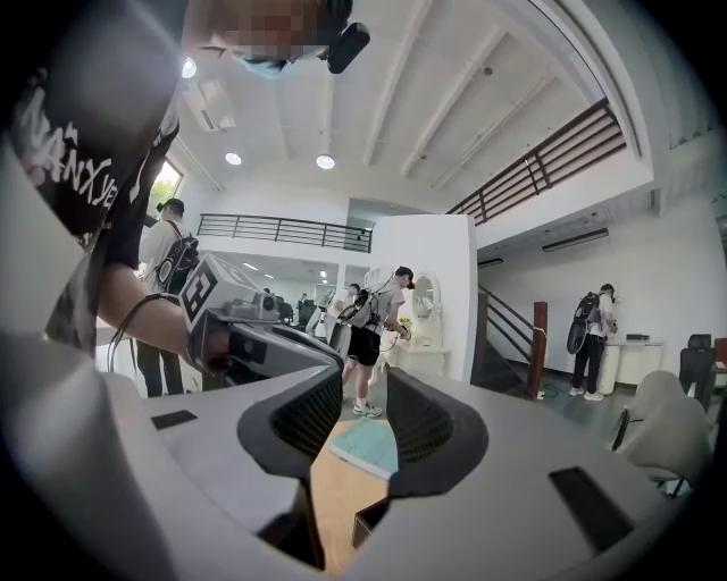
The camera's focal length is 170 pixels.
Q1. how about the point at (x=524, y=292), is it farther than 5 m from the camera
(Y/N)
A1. N.

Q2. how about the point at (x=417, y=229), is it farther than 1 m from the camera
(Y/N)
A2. Y.

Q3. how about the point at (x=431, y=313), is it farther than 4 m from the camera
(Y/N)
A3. N.

